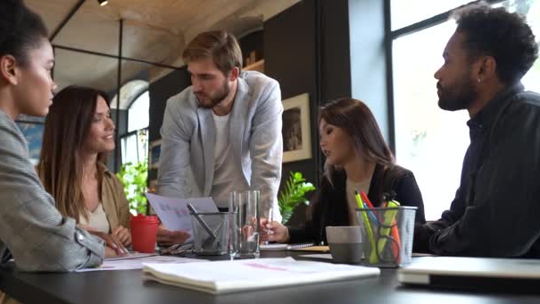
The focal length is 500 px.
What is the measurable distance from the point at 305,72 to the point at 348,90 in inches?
20.2

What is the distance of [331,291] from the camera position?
2.00 ft

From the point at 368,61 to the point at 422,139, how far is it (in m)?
0.77

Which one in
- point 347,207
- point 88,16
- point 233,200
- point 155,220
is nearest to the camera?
point 233,200

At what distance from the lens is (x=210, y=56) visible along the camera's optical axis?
2099 millimetres

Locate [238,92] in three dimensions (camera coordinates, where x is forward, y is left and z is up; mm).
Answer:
(2203, 137, 261)

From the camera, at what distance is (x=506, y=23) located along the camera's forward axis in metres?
1.62

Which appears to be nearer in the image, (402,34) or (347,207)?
(347,207)

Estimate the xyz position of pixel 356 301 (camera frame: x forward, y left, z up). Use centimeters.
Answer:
(54, -9, -16)

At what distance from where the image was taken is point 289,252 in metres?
1.34

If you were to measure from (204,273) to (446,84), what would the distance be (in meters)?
1.35

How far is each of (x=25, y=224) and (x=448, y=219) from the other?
1.24 meters

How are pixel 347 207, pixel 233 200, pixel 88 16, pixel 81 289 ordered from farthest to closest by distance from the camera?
pixel 88 16, pixel 347 207, pixel 233 200, pixel 81 289

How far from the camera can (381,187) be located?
6.08 ft

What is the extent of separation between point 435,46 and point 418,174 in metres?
0.98

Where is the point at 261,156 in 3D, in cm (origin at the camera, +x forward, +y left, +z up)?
(203, 3, -2)

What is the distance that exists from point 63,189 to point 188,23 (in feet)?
14.8

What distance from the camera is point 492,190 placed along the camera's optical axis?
128 centimetres

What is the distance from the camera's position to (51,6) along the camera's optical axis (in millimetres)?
5541

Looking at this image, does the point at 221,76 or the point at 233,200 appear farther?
the point at 221,76

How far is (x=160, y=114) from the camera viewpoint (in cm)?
658

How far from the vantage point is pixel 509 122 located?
1.35m

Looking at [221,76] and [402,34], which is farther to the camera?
[402,34]
